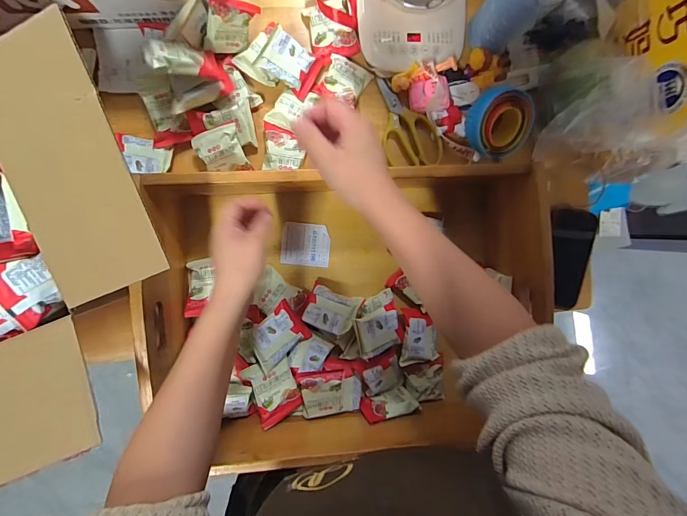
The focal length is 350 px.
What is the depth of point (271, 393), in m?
0.514
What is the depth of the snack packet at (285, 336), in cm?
51.8
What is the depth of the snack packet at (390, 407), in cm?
54.3
